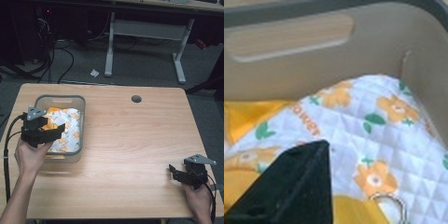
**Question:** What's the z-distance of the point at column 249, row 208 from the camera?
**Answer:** approximately 73mm

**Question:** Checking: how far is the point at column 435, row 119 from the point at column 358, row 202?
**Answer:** approximately 106mm

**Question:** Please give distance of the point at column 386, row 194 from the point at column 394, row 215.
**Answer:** approximately 13mm

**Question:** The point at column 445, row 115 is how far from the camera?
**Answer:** approximately 285mm

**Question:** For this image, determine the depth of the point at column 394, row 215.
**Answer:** approximately 235mm

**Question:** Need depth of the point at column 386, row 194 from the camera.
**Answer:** approximately 241mm

